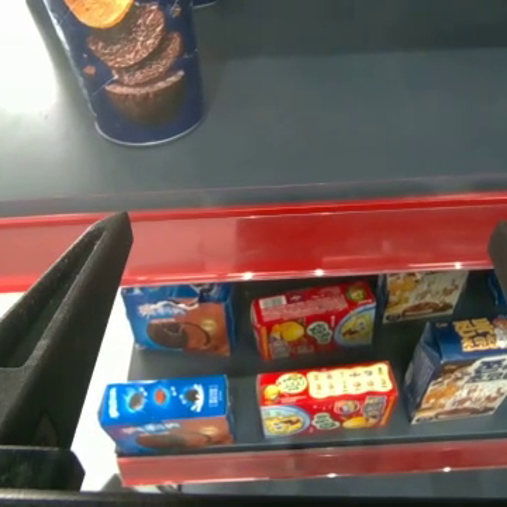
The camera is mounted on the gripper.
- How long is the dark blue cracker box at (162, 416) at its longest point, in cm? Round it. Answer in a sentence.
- The estimated length of the dark blue cracker box at (162, 416) is 13 centimeters.
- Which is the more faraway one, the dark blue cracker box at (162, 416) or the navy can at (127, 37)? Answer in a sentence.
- Comparing the dark blue cracker box at (162, 416) with the navy can at (127, 37), the object at greater depth is the dark blue cracker box.
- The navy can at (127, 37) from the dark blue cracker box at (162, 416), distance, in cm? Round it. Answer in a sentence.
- The dark blue cracker box at (162, 416) lies at a distance from the navy can at (127, 37) of about 37 centimeters.
